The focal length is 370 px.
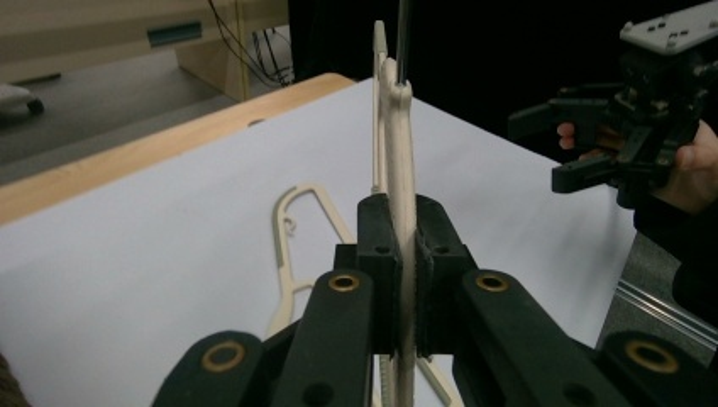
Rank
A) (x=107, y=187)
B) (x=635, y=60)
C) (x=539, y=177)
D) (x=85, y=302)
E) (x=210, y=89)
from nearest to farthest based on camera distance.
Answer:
1. (x=635, y=60)
2. (x=85, y=302)
3. (x=107, y=187)
4. (x=539, y=177)
5. (x=210, y=89)

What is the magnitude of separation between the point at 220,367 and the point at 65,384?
30.5 cm

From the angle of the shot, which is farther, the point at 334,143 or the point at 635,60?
the point at 334,143

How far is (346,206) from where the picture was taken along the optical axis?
0.438 meters

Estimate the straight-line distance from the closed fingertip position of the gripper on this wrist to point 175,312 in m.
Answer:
0.276

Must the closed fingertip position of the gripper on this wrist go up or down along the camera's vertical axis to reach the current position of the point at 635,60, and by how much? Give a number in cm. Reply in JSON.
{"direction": "up", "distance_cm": 12.0}

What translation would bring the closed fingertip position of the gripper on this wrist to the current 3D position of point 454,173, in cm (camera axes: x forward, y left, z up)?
(39.7, -12.3, 4.9)

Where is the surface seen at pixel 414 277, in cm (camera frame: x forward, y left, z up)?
(8.8, -1.3, -1.7)

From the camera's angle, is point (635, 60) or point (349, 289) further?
point (635, 60)

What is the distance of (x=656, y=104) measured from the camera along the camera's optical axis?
280mm

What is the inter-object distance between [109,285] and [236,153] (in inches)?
8.83

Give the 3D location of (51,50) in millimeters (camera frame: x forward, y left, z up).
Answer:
(1147, 967, 483)

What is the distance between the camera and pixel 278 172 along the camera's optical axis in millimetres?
471

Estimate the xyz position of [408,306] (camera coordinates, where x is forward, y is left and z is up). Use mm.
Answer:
(87, -12, -24)

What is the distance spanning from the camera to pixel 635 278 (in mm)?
1181

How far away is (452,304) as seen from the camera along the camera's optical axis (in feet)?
0.260

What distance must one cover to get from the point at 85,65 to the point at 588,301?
5.097ft

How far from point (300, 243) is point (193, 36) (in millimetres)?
1422

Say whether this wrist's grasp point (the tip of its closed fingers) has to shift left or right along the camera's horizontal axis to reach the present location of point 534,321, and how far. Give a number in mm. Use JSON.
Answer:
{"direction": "right", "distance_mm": 20}

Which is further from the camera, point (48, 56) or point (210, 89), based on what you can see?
point (210, 89)

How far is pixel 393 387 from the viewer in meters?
0.089

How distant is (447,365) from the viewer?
306mm

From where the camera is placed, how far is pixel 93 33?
1.207 m

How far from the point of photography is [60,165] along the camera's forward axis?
51.30 inches

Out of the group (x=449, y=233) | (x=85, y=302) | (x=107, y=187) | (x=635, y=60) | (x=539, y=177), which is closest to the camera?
(x=449, y=233)

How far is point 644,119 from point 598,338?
0.200 m

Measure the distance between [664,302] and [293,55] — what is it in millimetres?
1585
